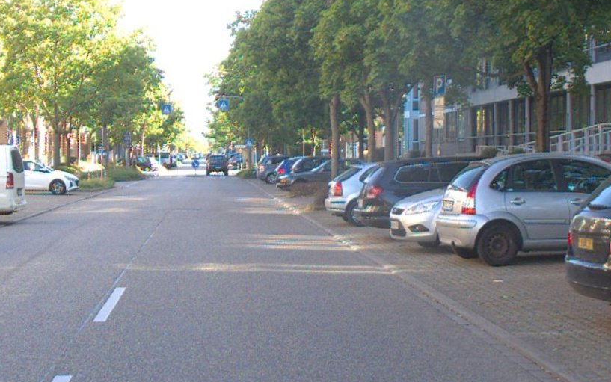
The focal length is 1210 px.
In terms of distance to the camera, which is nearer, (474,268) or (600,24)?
(474,268)

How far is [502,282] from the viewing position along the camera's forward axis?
48.5 feet

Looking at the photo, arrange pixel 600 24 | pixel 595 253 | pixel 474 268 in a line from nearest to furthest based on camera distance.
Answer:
pixel 595 253, pixel 474 268, pixel 600 24

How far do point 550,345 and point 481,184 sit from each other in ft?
24.5

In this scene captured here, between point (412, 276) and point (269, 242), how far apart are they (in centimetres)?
588

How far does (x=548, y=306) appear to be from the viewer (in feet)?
40.5

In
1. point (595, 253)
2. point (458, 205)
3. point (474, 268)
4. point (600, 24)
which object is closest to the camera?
point (595, 253)

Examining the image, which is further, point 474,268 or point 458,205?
point 458,205

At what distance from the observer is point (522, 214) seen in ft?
56.8

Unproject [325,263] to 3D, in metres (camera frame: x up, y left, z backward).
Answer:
(-1.00, -0.29, -17.65)

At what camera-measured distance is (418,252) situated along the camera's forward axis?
1937 centimetres

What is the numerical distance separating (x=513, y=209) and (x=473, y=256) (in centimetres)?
120

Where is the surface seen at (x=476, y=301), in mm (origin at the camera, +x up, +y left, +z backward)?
(-1121, -1811, -13000)

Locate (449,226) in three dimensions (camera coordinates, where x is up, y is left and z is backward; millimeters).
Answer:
(-494, -2106, -17777)

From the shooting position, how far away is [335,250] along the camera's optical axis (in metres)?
20.2

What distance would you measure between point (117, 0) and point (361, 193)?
124 feet

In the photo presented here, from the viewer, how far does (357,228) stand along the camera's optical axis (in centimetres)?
2542

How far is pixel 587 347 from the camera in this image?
9.90 m

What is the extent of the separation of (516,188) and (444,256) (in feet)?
5.59

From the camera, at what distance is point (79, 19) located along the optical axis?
5681 centimetres

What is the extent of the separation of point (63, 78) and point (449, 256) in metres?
39.8

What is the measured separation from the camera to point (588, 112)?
6079 cm

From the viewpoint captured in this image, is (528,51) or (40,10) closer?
(528,51)
